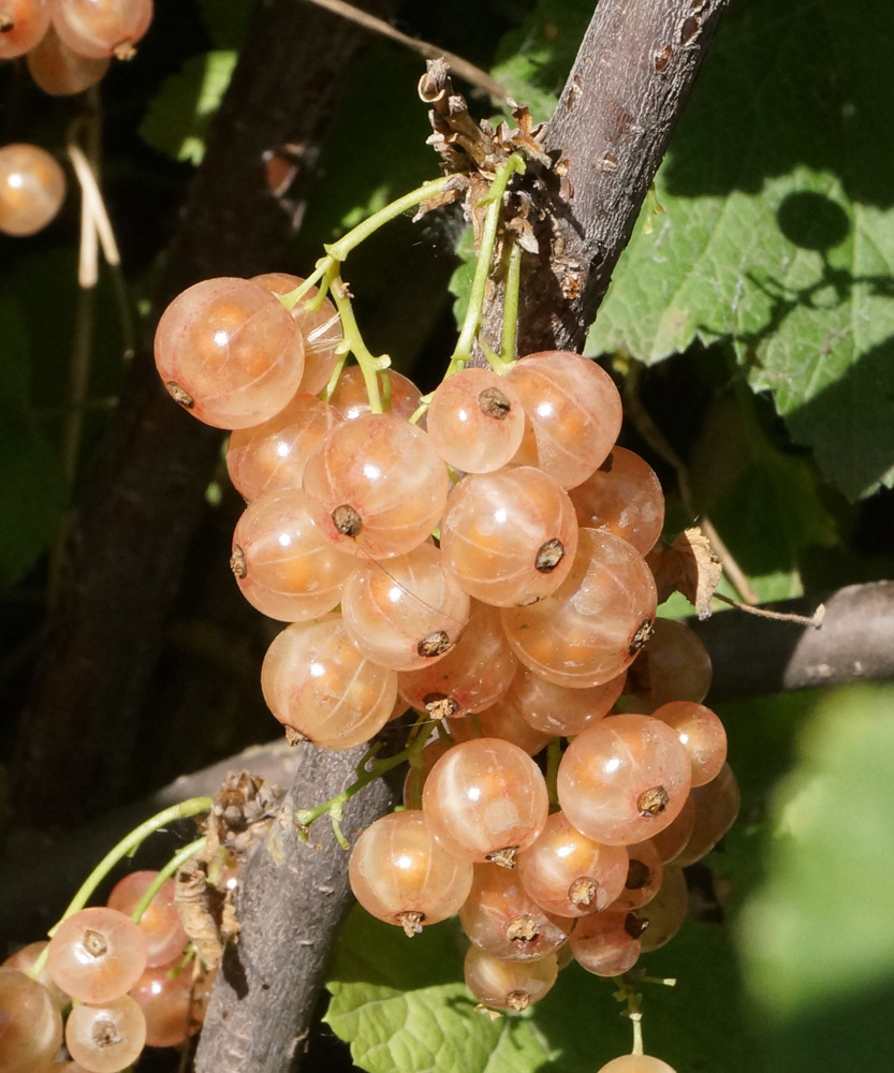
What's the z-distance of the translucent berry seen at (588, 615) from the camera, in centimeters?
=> Roughly 11.2 cm.
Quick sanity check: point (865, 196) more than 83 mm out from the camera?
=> Yes.
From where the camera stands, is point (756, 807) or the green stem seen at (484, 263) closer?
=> The green stem seen at (484, 263) is closest.
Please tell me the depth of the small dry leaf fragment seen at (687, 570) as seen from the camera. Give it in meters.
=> That's 0.125 m.
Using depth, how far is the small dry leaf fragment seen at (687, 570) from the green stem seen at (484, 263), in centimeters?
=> About 3.1 cm apart.
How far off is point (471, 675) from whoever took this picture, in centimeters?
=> The camera is 11.3 cm from point (471, 675).
